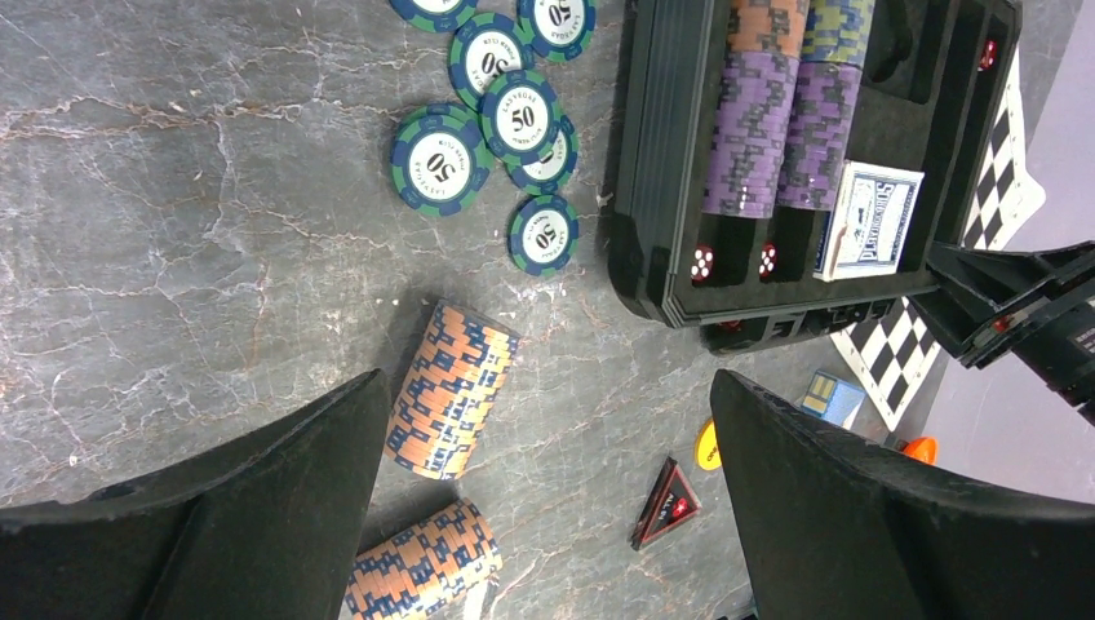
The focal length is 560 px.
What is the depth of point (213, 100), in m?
0.18
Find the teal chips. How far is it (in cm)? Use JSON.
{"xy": [497, 116], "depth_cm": 23.5}
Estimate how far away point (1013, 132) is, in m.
0.58
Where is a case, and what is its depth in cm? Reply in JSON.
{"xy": [659, 194], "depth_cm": 25.2}
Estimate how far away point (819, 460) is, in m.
0.09
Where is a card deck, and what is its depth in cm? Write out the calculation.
Location: (872, 220)
Opposite edges: (855, 277), (885, 167)
Size in pixels = √((885 - 855)² + (277 - 167)²) = 114 px
True size ≈ 6.5 cm
Distance from the camera = focal length × true size / size in pixels = 560 × 6.5 / 114 = 31.9 cm
